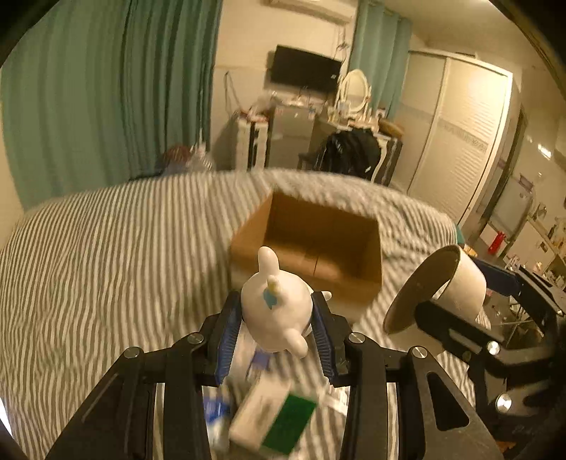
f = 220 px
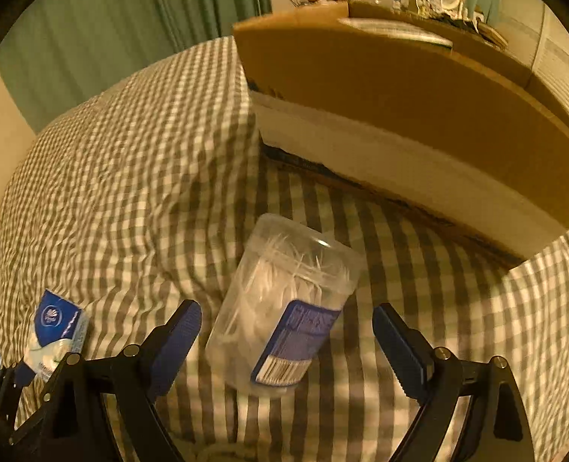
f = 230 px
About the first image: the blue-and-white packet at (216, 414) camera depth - 21 cm.
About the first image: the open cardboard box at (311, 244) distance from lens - 47 cm.
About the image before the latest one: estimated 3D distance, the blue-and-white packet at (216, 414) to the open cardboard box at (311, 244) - 38 cm.
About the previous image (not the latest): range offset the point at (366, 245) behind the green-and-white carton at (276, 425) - 24 cm.
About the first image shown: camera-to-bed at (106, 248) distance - 42 cm.
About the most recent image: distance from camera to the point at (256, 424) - 11 cm.
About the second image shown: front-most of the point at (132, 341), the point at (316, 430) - The point at (316, 430).
